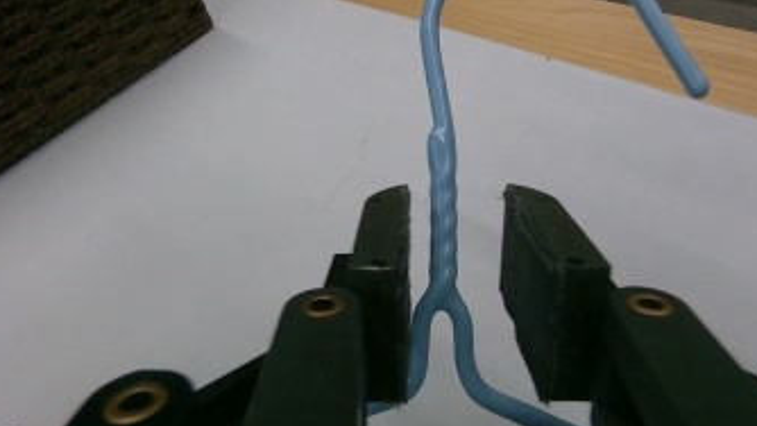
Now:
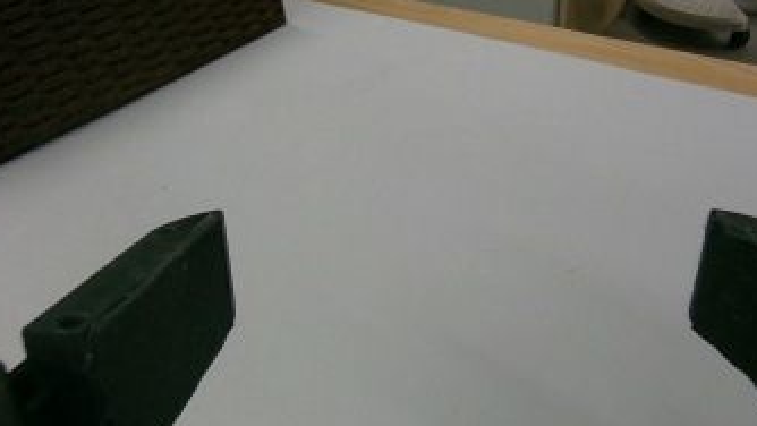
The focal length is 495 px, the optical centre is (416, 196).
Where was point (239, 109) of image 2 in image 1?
[101, 245]
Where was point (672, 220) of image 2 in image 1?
out of view
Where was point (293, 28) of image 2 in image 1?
[222, 36]
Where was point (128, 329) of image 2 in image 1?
on the gripper
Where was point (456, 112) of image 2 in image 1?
hidden
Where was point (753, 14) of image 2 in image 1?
out of view
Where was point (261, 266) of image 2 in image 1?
out of view
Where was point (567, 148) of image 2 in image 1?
out of view
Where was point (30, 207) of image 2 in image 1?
out of view
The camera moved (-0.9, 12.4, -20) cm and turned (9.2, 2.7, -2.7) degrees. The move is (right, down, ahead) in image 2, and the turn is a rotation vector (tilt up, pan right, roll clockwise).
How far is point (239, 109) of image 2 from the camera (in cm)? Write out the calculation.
Match in image 1: (101, 245)
Lens distortion: small
With the camera's turn undone = (101, 245) rotated by (-9.2, -2.7, 2.7) degrees = (54, 314)
Shift in y = 314 - 109 = 205 px
Pixels from centre = 314 - 196 = 118 px
Depth = (focal length × move down - pixels from centre × move ahead) / shift = (495 × 12.4 - 118 × (-20)) / 205 = (6138 - (-2360)) / 205 = 8498 / 205 = 41.5 cm
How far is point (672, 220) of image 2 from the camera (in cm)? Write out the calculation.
Match in image 1: out of view, so can't triangulate
Estimated depth ≈ 27.4 cm
